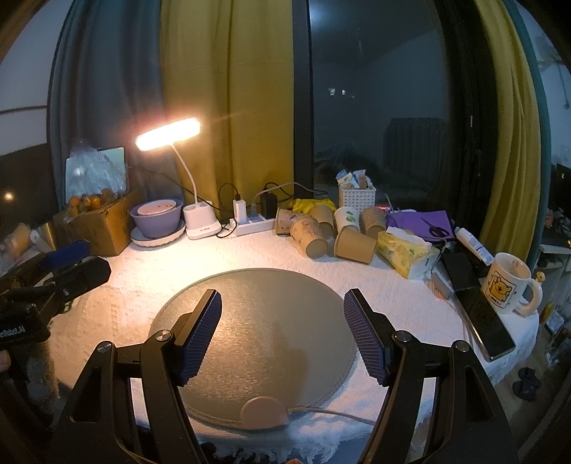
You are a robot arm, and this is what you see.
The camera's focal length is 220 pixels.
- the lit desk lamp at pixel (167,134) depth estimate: 0.42 m
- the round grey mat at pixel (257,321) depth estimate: 0.31 m
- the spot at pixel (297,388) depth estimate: 0.21 m
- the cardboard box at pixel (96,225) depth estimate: 0.42 m
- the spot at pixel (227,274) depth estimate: 0.43 m
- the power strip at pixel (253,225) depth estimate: 0.60 m
